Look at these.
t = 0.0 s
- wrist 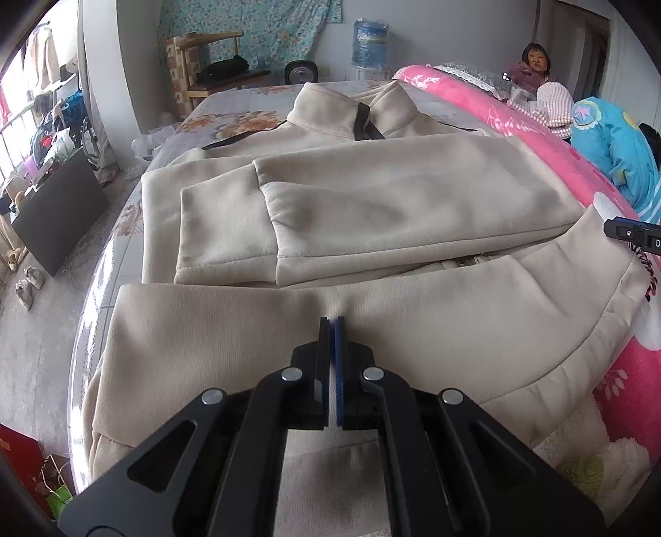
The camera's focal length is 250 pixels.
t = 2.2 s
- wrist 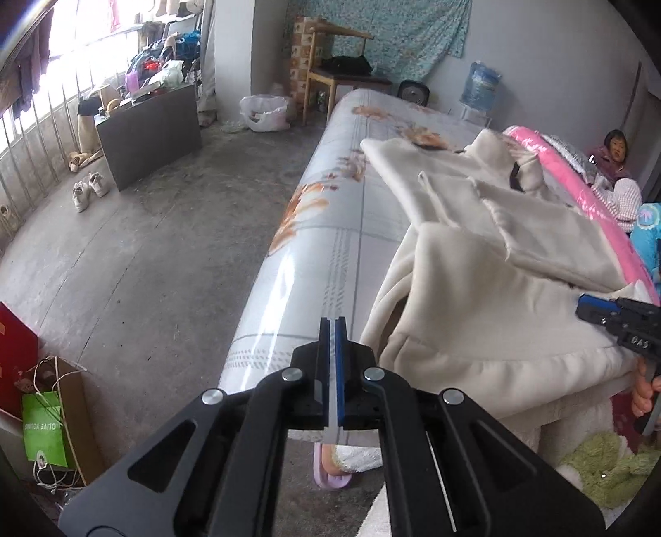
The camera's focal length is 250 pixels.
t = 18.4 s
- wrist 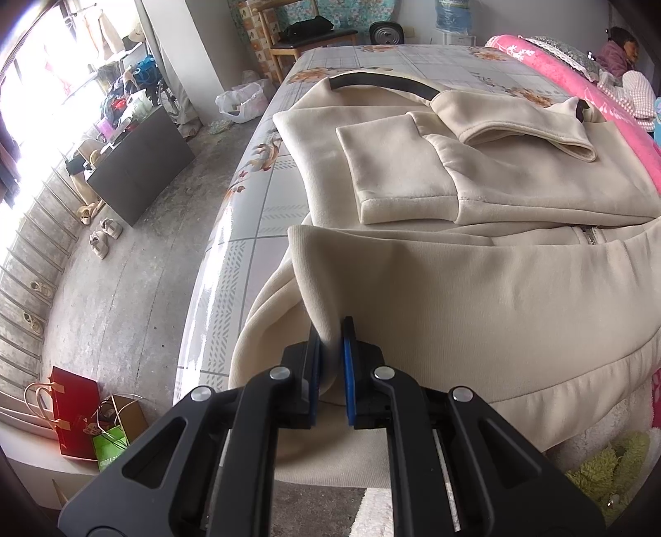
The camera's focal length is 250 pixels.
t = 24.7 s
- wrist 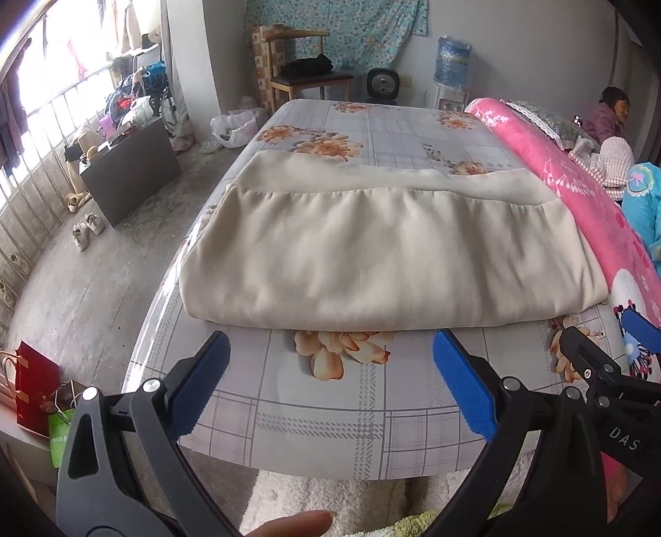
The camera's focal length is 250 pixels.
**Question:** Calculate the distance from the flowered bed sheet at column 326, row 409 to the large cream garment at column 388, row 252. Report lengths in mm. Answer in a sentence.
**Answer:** distance from the flowered bed sheet at column 326, row 409 to the large cream garment at column 388, row 252 is roughly 142 mm

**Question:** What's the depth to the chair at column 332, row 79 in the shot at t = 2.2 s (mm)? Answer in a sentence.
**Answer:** Relative to the camera, the chair at column 332, row 79 in the shot at t = 2.2 s sits at a depth of 1057 mm.

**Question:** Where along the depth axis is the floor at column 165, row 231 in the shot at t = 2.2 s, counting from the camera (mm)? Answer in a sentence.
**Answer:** The floor at column 165, row 231 in the shot at t = 2.2 s sits 802 mm from the camera.

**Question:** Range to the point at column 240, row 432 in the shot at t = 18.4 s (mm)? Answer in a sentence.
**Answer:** The estimated depth of the point at column 240, row 432 in the shot at t = 18.4 s from the camera is 51 mm.

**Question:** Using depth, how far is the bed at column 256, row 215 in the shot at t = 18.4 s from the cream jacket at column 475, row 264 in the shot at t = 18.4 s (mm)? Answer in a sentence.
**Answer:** The cream jacket at column 475, row 264 in the shot at t = 18.4 s lies at a distance from the bed at column 256, row 215 in the shot at t = 18.4 s of about 158 mm.

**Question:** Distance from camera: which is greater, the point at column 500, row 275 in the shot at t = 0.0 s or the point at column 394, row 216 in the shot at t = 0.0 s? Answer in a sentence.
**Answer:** Between the point at column 394, row 216 in the shot at t = 0.0 s and the point at column 500, row 275 in the shot at t = 0.0 s, the one that lies farther from the camera is the point at column 394, row 216 in the shot at t = 0.0 s.

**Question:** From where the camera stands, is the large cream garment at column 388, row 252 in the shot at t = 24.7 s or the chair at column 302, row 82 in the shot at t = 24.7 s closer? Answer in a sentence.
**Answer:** Weighing the large cream garment at column 388, row 252 in the shot at t = 24.7 s against the chair at column 302, row 82 in the shot at t = 24.7 s for camera distance, the nearer is the large cream garment.

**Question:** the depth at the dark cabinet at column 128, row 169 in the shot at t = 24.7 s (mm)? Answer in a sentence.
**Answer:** From the lens, the dark cabinet at column 128, row 169 in the shot at t = 24.7 s is about 957 mm away.

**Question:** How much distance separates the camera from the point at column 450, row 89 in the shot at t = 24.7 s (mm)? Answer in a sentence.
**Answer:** The point at column 450, row 89 in the shot at t = 24.7 s sits 1350 mm from the camera.

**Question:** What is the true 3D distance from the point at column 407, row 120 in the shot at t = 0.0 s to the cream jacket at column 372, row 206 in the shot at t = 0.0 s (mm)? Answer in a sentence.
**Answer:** The vector from the point at column 407, row 120 in the shot at t = 0.0 s to the cream jacket at column 372, row 206 in the shot at t = 0.0 s has a length of 191 mm.

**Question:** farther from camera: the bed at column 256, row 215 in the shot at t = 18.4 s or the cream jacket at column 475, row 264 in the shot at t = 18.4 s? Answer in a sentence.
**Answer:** Between the bed at column 256, row 215 in the shot at t = 18.4 s and the cream jacket at column 475, row 264 in the shot at t = 18.4 s, the greater distance from the camera belongs to the bed.

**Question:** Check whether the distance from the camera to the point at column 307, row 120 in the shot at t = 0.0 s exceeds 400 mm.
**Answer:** No

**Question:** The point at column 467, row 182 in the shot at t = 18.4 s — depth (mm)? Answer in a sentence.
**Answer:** The point at column 467, row 182 in the shot at t = 18.4 s sits 141 mm from the camera.

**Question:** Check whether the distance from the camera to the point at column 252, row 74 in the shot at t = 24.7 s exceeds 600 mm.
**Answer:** Yes

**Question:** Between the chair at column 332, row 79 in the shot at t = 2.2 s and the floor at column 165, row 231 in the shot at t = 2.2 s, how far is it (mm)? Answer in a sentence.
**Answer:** distance from the floor at column 165, row 231 in the shot at t = 2.2 s to the chair at column 332, row 79 in the shot at t = 2.2 s is roughly 1070 mm

